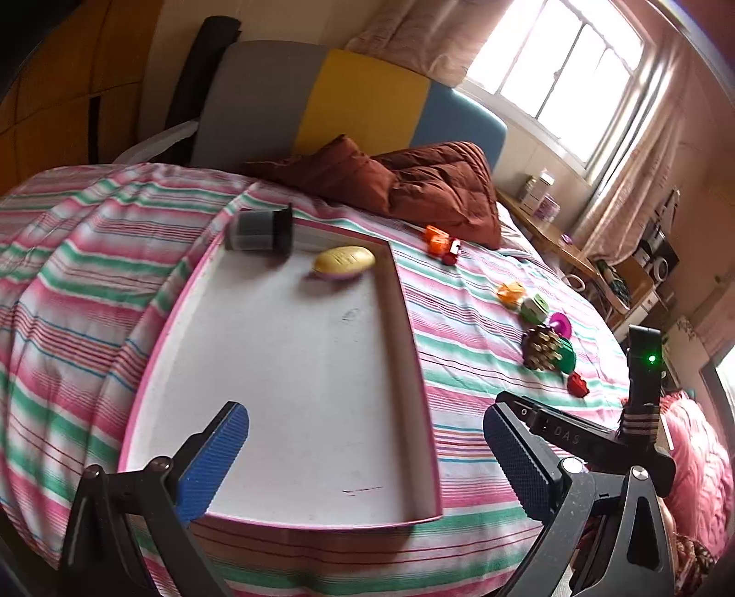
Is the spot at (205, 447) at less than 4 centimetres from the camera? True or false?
False
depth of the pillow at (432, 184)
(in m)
I'd estimate 0.494 metres.
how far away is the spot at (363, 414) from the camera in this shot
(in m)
0.203 metres, roughly.
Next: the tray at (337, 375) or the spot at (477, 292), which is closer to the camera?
The tray at (337, 375) is in front.
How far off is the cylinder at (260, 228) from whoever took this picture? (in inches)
Maybe 10.2 inches.
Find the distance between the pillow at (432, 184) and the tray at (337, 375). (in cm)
About 44.2 centimetres apart.
